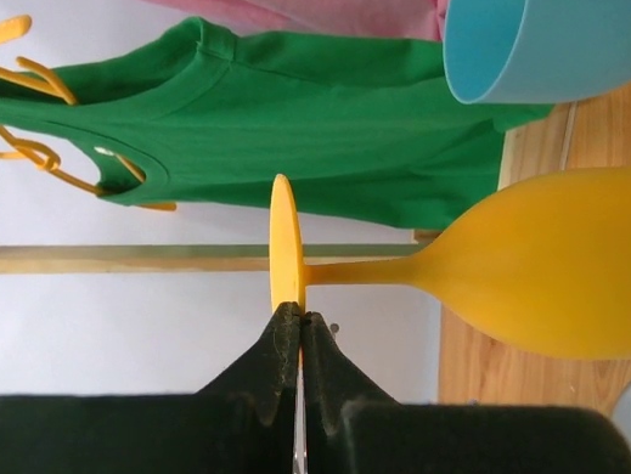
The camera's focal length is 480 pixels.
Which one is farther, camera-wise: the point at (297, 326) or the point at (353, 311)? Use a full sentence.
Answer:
Of the point at (297, 326) and the point at (353, 311), the one farther from the camera is the point at (353, 311).
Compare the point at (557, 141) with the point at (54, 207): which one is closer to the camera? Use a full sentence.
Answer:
Of the point at (557, 141) and the point at (54, 207), the one in front from the camera's view is the point at (557, 141).
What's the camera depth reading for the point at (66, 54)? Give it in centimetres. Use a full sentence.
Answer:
The distance between the lens and the point at (66, 54) is 63.1 cm.
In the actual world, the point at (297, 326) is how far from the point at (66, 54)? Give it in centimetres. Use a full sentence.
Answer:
The distance separating the point at (297, 326) and the point at (66, 54) is roughly 66.4 cm.
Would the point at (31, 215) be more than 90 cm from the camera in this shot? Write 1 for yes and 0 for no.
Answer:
0
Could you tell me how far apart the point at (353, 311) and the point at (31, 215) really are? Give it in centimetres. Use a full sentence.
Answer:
The point at (31, 215) lies at a distance from the point at (353, 311) of about 47.9 cm.
